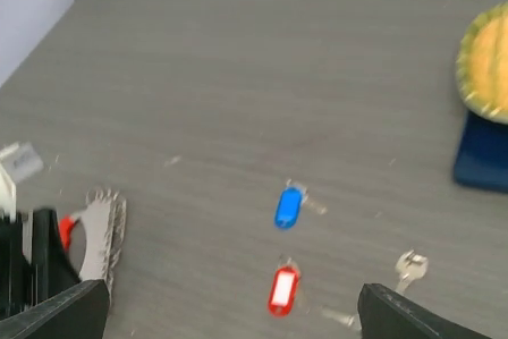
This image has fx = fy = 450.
### In this wrist-cam shot, is the plain silver key near 412,265 right of the fingers?
A: Yes
B: No
A

### tcp to the plain silver key near 412,265 along the approach axis, how far
A: 146 mm
B: 99 mm
A

